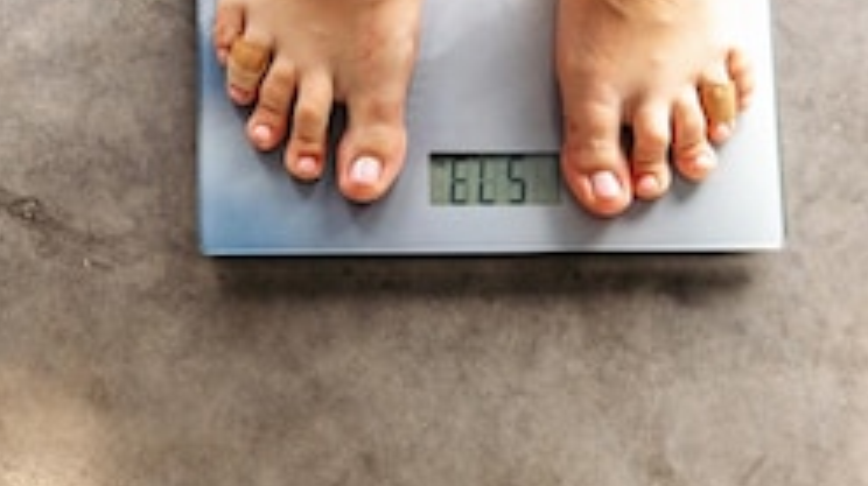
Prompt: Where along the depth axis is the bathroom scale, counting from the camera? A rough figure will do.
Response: 1.5 metres.

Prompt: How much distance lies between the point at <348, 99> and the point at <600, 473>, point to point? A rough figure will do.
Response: 0.2 metres.

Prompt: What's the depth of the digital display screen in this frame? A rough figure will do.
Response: 1.5 metres.

